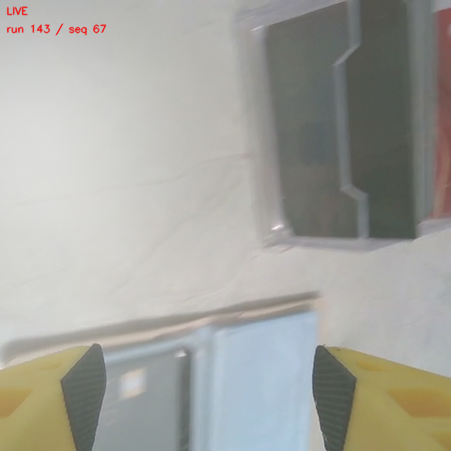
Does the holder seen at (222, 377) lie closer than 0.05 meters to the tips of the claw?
nope
